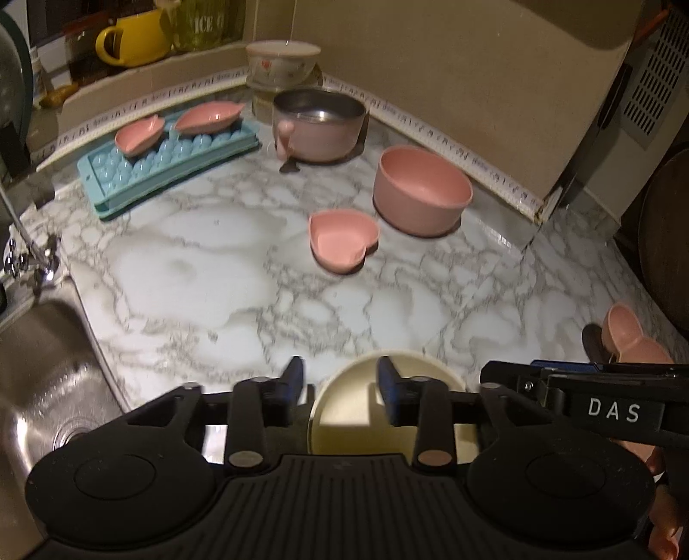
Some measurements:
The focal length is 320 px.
- Tell me which of the blue ice-cube tray at column 142, row 179 and the point at column 243, row 85 is more distant from the lens. Answer in a sentence.
- Between the blue ice-cube tray at column 142, row 179 and the point at column 243, row 85, the object deeper in the scene is the point at column 243, row 85.
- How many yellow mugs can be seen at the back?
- There is one yellow mug.
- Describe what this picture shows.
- A black gripper is held over a marble-patterned kitchen counter with pink bowls, a blue tray and a metal sink at the left.
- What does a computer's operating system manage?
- Its hardware and running programs
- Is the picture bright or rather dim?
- Rather dim, with darker corners
